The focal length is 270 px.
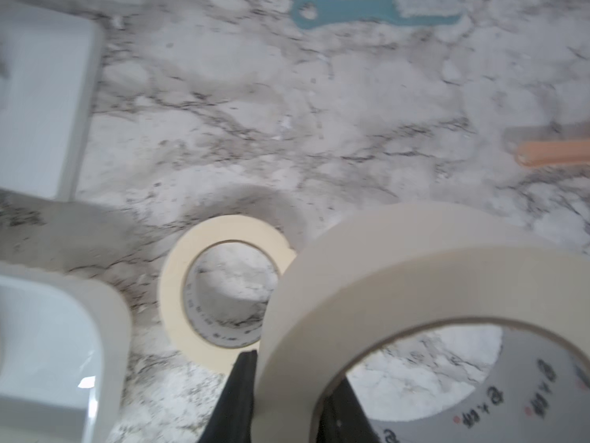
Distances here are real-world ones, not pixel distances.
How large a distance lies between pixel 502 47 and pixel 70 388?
0.495 meters

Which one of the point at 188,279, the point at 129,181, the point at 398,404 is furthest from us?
the point at 398,404

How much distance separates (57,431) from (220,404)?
0.894 ft

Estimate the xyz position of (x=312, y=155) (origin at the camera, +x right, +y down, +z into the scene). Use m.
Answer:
(0.016, -0.057, 0.247)

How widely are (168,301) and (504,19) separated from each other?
0.387 meters

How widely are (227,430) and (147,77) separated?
0.269 metres

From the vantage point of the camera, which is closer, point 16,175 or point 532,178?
point 16,175

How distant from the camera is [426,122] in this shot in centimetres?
25.8

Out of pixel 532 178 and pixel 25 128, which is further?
pixel 532 178

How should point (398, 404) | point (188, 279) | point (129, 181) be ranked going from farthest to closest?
1. point (398, 404)
2. point (129, 181)
3. point (188, 279)

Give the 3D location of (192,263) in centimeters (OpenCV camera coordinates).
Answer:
(-8.1, 3.1, 20.3)

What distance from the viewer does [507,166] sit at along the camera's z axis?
26.4cm

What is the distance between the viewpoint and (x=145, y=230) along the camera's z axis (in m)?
0.232

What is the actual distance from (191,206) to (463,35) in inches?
11.73

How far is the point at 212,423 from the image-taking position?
2.48 inches

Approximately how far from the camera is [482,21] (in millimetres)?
265

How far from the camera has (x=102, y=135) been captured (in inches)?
9.00

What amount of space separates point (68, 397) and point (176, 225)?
0.556 ft

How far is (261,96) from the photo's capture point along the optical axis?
24.3cm

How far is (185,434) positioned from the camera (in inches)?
9.25

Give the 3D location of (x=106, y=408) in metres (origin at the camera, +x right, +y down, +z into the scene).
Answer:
(-0.136, 0.126, 0.183)

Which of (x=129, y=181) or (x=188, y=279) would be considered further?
(x=129, y=181)

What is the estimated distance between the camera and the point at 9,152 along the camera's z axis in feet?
0.681
